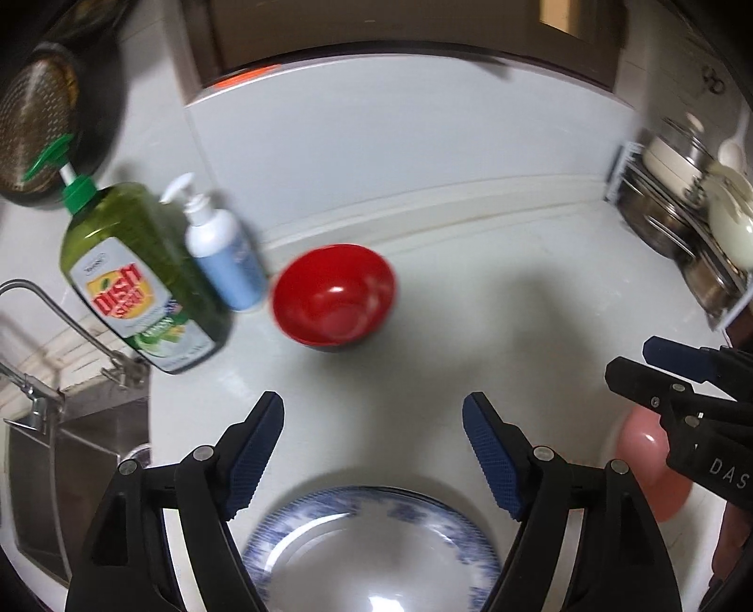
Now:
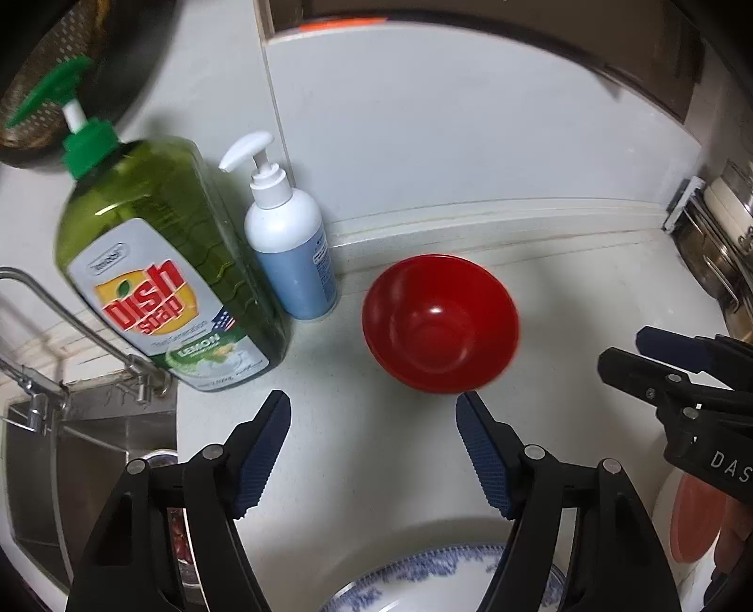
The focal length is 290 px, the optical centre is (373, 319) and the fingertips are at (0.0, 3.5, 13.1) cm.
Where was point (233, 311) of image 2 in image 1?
[181, 301]
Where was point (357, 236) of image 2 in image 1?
[279, 240]
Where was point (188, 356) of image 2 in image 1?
[151, 336]
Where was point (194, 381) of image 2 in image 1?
[158, 361]
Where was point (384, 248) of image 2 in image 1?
[300, 247]
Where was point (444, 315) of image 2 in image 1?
[343, 292]
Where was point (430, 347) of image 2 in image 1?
[336, 319]
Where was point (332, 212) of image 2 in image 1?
[254, 223]
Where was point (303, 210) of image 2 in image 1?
[223, 224]
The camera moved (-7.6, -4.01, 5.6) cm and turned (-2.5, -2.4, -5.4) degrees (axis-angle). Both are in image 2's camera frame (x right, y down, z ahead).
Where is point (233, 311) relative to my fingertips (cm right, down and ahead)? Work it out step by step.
Match in image 1: (181, 301)
Lens distortion: too large to triangulate
Estimated depth ≈ 17.8 cm
Right of the camera ≈ -9.4 cm
Down from the camera ≈ -0.5 cm
Offset = (right, down, depth) - fingertips = (-9.4, -0.5, 17.8) - (0.0, 3.5, 13.1) = (-9.4, -4.0, 4.7) cm
Between the fingers? no
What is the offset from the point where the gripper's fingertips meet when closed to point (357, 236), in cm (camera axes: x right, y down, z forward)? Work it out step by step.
Match in image 1: (279, 240)
Lens distortion: too large to triangulate
Estimated depth ≈ 29.0 cm
Right of the camera ≈ -1.6 cm
Down from the camera ≈ -8.6 cm
Offset = (right, down, depth) - fingertips = (-1.6, -8.6, 29.0) - (0.0, 3.5, 13.1) = (-1.6, -12.1, 15.9) cm
Between the fingers? no
